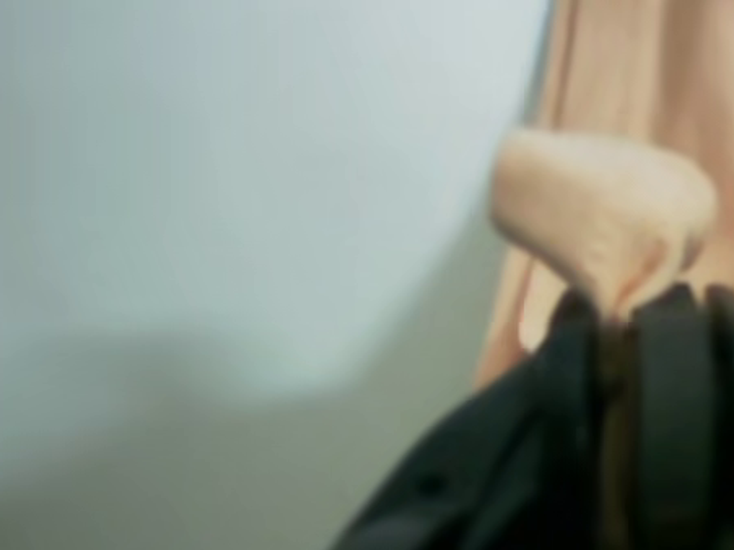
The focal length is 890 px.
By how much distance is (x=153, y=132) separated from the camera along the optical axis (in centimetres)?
31.6

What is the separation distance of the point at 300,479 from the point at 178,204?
0.309 ft

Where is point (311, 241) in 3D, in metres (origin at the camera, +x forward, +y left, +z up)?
(0.279, 0.014, 0.009)

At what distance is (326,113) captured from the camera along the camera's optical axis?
0.279 metres

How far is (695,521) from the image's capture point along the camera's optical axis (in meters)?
0.084

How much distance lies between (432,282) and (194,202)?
0.087 m

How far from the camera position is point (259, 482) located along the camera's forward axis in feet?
0.941

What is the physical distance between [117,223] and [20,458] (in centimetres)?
8.8

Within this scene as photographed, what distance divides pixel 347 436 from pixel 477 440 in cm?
18.2

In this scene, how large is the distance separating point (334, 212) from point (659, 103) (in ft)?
0.331

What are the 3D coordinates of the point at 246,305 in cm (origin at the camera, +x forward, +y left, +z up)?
(29.2, 3.3, -1.0)

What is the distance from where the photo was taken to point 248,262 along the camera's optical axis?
0.293 meters

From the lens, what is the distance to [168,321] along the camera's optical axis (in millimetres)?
309

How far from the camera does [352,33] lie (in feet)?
0.904

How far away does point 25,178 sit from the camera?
347mm

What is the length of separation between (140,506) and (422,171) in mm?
145

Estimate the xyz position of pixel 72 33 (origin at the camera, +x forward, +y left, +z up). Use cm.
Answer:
(33.7, 8.8, 7.5)

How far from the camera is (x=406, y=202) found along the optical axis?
26.2cm
